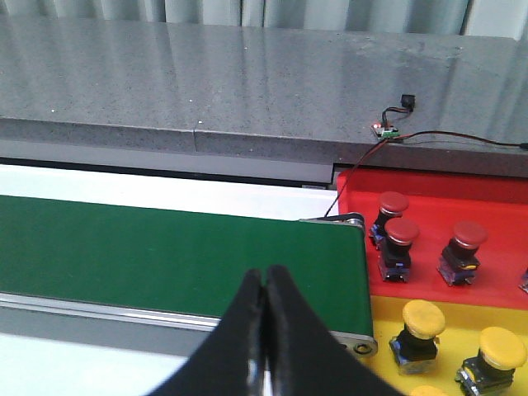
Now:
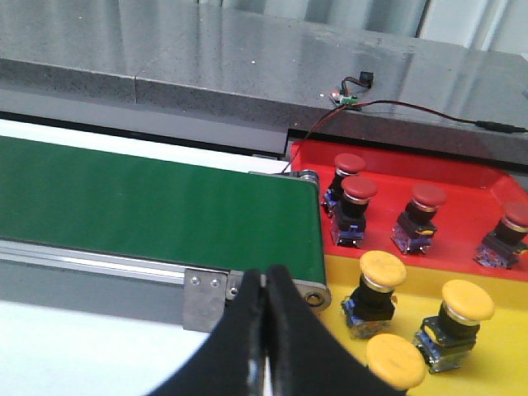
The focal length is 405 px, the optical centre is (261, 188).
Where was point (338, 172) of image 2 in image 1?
[382, 210]
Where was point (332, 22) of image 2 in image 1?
[372, 28]
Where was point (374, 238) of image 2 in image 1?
[420, 268]
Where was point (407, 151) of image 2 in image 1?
[451, 175]
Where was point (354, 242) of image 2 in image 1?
[401, 276]
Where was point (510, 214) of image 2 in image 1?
out of view
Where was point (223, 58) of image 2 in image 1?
[269, 94]
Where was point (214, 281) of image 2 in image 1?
hidden
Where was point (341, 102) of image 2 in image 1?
[382, 136]
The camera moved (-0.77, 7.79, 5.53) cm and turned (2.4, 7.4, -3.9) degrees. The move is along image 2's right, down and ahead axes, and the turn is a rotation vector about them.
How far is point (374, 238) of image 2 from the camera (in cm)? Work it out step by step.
In image 1: (420, 268)
Lens distortion: small
Corrected for the turn = (420, 268) rotated by (-2.4, -7.4, 3.9) degrees = (357, 291)
Shift in y = 291 - 238 = 53 px
Pixels from centre = 291 - 188 = 103 px
Depth = (focal length * move down - pixels from centre * move ahead) / shift = (405 * 7.79 - 103 * 5.53) / 53 = (3154.95 - 569.59) / 53 = 2585.36 / 53 = 48.8 cm
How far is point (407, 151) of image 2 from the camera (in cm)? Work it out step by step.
In image 1: (451, 175)
Lens distortion: small
Corrected for the turn = (451, 175) rotated by (-2.4, -7.4, 3.9) degrees = (390, 203)
Shift in y = 203 - 151 = 52 px
Pixels from centre = 203 - 188 = 15 px
Depth = (focal length * move down - pixels from centre * move ahead) / shift = (405 * 7.79 - 15 * 5.53) / 52 = (3154.95 - 82.95) / 52 = 3072 / 52 = 59.1 cm
